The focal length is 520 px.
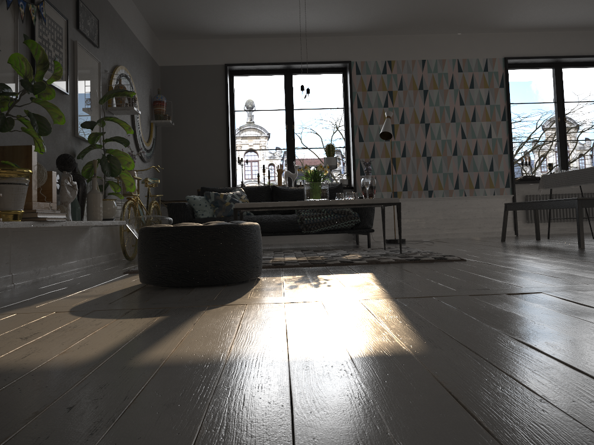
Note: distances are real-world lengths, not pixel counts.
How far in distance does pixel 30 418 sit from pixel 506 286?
2109mm

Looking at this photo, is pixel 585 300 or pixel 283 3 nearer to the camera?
pixel 585 300

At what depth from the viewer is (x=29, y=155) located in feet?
9.72

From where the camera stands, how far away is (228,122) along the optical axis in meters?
7.41

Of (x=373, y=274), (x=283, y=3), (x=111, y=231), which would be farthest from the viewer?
(x=283, y=3)

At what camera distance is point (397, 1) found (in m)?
6.31

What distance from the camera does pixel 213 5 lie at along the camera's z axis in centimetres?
625

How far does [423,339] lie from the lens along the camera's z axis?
150 centimetres

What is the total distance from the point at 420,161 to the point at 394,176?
1.44 ft

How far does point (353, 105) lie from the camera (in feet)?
24.6

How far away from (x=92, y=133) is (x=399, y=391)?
13.2 feet

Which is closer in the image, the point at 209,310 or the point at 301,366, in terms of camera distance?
the point at 301,366

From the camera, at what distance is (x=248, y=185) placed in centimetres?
3830

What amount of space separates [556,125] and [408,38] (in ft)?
8.57

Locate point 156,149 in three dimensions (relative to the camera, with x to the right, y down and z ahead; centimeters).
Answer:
(-193, -101, 716)

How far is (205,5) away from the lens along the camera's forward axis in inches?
246

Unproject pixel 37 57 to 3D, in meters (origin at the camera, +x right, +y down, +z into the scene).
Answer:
(-1.35, -0.86, 2.68)

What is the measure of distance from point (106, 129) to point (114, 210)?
3.74ft

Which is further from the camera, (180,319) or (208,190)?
(208,190)

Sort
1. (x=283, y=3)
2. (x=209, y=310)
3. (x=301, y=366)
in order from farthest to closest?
(x=283, y=3), (x=209, y=310), (x=301, y=366)

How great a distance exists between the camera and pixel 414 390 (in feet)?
3.52

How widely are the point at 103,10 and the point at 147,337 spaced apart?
14.4 ft

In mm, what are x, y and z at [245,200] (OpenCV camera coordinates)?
(-608, -257, 6176)
